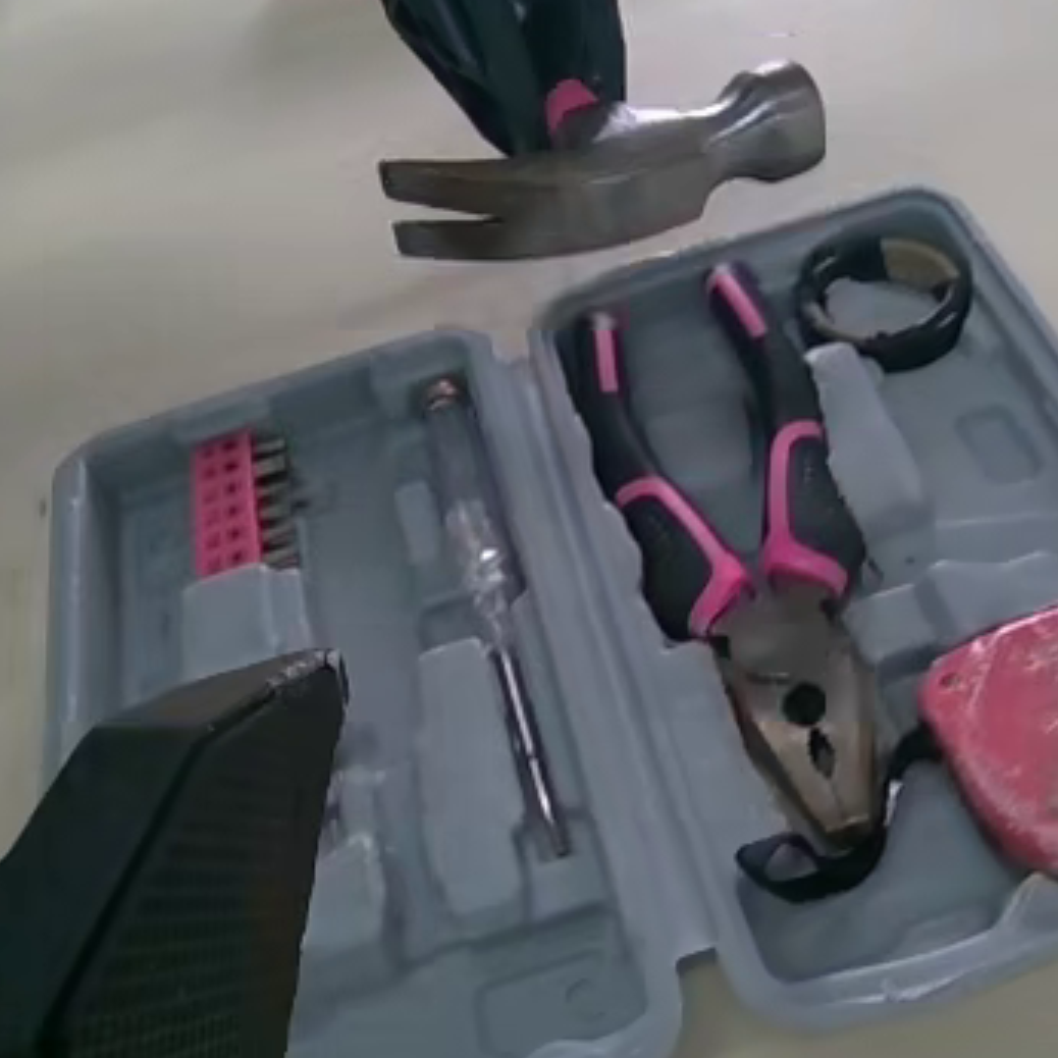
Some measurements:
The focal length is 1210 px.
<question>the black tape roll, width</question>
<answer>About 4.3 cm, judging by the image.</answer>
